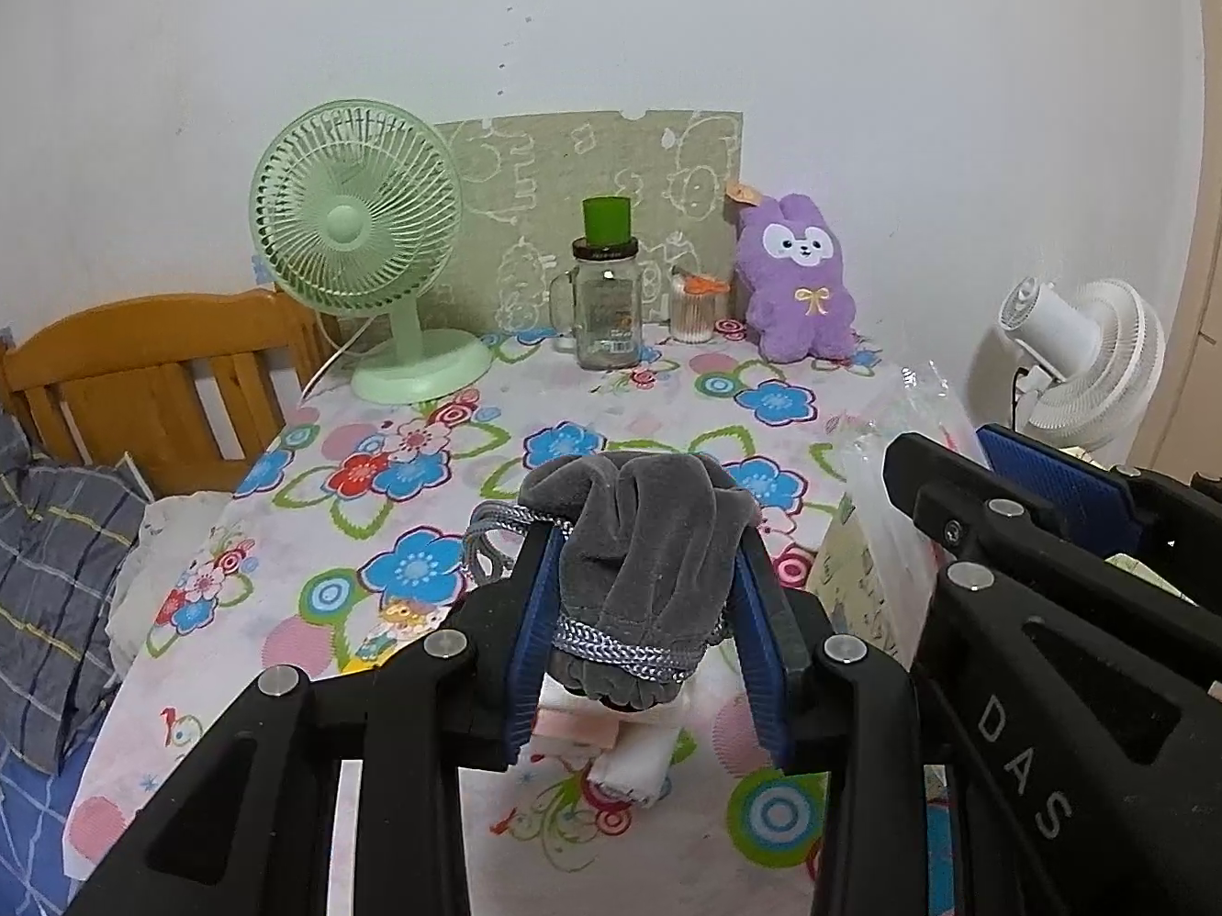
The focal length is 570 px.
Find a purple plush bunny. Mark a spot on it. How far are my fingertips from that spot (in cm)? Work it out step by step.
Where the fingertips would meet: pixel (639, 539), depth: about 13.1 cm
Purple plush bunny: pixel (795, 279), depth: about 62.1 cm
Forward = object depth - fingertip depth = 62.1 - 13.1 = 49.0 cm
Right of the fingertips: about 17.8 cm
Down from the fingertips: about -16.3 cm
Total distance = sqrt(forward^2 + right^2 + down^2) = sqrt(49.0^2 + 17.8^2 + (-16.3)^2) = 54.6 cm
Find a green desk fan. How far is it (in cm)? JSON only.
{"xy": [359, 238], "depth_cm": 44.4}
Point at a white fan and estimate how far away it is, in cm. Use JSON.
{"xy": [1084, 366], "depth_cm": 63.5}
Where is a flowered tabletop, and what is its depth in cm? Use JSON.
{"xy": [451, 449], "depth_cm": 49.4}
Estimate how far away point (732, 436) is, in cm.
50.4
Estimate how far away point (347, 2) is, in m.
0.506
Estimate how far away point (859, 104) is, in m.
0.643
